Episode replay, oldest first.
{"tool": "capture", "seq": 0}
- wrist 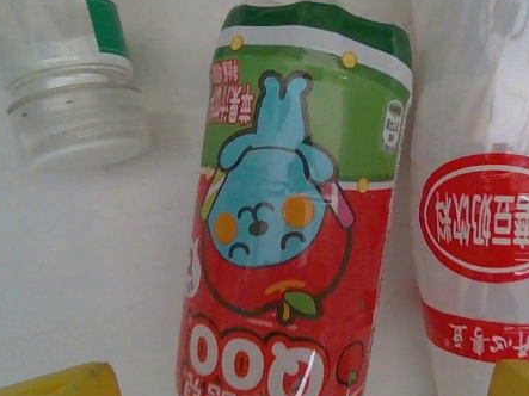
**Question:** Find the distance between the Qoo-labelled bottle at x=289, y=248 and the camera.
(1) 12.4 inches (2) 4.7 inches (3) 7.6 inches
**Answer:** 2

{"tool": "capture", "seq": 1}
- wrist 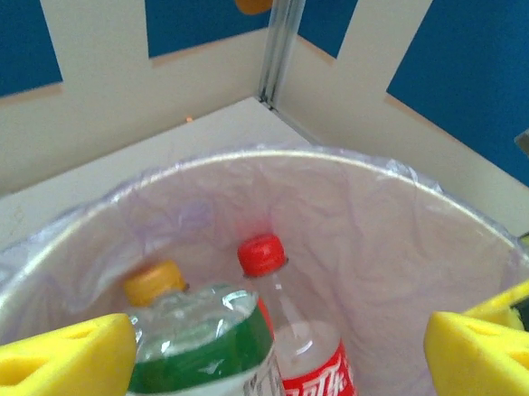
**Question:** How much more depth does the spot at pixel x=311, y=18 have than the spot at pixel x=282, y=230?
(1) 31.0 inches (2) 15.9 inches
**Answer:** 2

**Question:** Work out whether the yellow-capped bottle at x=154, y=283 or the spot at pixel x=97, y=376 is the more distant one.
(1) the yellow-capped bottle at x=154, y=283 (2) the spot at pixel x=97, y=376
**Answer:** 1

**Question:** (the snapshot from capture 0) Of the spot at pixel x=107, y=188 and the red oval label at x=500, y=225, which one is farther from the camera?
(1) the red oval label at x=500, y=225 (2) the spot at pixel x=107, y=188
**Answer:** 2

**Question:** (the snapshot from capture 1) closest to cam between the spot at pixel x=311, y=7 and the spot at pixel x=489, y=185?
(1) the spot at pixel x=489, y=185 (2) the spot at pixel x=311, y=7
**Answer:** 1

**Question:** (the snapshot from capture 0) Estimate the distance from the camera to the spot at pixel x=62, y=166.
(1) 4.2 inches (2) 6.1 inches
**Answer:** 2

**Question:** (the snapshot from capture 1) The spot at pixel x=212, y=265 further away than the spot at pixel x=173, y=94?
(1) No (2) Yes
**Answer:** 1

